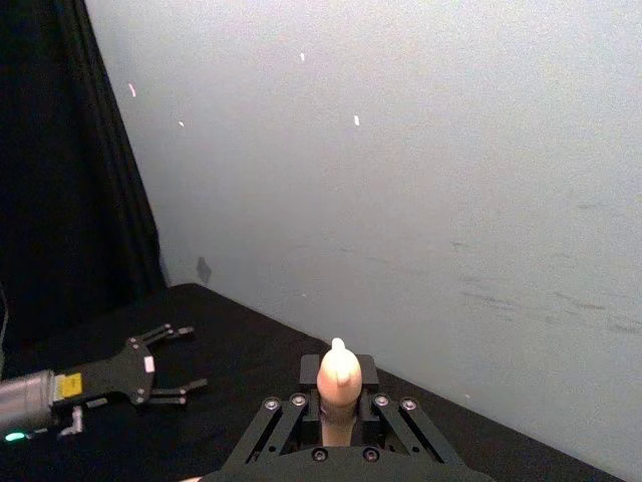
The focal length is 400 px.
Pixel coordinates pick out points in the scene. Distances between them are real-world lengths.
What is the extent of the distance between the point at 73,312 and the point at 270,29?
832 mm

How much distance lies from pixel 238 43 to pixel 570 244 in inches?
20.05

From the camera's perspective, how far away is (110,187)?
93.3 centimetres

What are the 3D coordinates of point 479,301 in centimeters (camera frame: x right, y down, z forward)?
(18.2, 6.8, 44.6)

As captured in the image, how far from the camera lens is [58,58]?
2.820 ft

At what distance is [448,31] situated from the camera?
14.80 inches

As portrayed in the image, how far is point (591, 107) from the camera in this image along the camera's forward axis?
0.319 metres

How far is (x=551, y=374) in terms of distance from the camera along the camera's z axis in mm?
415

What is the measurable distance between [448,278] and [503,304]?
0.065m

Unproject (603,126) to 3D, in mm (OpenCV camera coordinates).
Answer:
(231, -93, 317)

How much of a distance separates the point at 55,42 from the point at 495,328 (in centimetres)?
102.0

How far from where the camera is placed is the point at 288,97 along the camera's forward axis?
54.9cm

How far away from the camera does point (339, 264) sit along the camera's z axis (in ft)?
1.924

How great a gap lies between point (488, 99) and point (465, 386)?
34.1cm

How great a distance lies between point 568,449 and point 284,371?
1.218ft

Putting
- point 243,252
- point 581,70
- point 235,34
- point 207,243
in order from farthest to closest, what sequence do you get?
1. point 207,243
2. point 243,252
3. point 235,34
4. point 581,70

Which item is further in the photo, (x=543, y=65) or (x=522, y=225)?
(x=522, y=225)

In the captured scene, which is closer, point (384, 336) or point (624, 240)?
point (624, 240)

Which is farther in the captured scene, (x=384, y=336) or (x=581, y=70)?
(x=384, y=336)

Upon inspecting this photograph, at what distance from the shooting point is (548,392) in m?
0.423

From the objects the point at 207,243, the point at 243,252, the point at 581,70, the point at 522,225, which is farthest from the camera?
the point at 207,243

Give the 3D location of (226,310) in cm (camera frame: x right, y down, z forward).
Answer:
(-18.9, 14.2, 80.5)

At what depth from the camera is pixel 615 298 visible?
35.1cm
